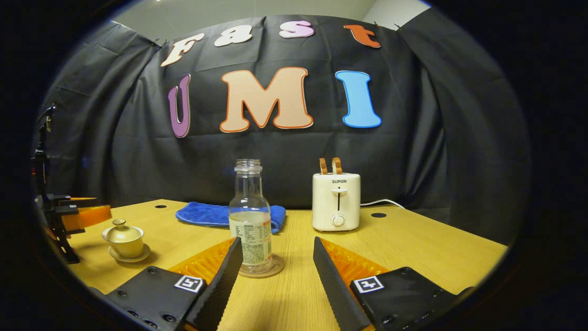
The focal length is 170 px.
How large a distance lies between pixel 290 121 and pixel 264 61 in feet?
1.29

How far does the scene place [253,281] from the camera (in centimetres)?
19.5

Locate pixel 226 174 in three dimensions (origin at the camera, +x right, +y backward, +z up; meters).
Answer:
(-0.289, -0.680, -0.045)

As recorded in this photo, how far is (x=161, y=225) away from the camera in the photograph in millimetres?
363

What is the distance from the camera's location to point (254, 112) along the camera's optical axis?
2.158 ft

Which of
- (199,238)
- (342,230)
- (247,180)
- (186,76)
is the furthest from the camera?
(186,76)

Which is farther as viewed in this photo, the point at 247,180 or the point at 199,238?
the point at 199,238

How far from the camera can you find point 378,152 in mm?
630

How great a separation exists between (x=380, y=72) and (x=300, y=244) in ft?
2.87

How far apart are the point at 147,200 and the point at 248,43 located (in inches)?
47.80

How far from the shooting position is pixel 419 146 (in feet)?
1.94

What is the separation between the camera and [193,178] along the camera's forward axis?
2.271ft

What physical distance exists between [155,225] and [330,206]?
0.54 m

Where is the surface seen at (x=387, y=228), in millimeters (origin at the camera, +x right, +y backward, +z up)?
(272, -397, -201)

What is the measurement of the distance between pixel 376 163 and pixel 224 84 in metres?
0.79

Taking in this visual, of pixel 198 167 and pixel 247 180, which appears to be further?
pixel 198 167

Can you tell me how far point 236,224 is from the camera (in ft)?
0.68

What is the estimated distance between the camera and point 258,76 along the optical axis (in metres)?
0.66

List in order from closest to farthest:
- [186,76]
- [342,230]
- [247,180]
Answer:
[247,180] → [342,230] → [186,76]

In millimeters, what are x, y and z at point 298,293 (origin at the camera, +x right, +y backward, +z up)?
(11, -170, -203)

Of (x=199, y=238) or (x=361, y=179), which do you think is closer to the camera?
(x=199, y=238)

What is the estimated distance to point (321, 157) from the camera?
0.65m

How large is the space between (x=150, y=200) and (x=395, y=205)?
1.32m
